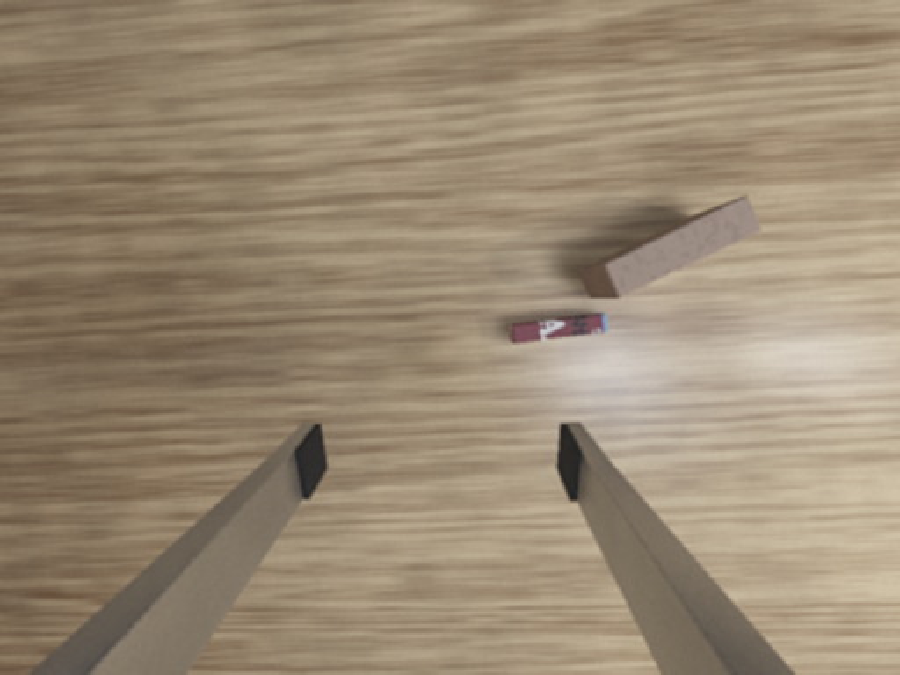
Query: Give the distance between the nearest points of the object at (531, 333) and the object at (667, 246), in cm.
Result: 0.9
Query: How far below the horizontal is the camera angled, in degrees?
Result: 84
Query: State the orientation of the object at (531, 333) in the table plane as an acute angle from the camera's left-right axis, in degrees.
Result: 7
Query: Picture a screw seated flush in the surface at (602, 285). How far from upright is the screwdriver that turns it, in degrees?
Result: 90
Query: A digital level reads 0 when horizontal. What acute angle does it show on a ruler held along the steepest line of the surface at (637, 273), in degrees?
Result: 0
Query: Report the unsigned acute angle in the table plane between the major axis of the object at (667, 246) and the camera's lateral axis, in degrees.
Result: 26
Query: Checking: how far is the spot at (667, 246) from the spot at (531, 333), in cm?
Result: 7.6
